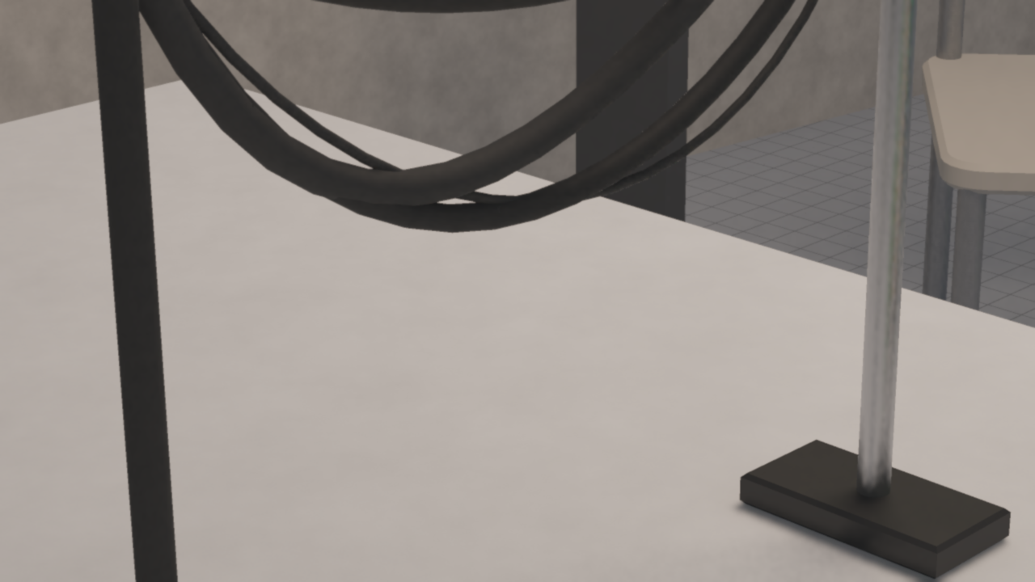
Measure the surface at x=308, y=411 to the surface at x=762, y=147, straight line. In cm, please.
275.1 cm

Measure the surface at x=156, y=517 to the surface at x=935, y=568, straight line. In cm, please.
37.2 cm

Measure the surface at x=158, y=175 to the surface at x=1025, y=93, straight line. In cm, please.
124.7 cm

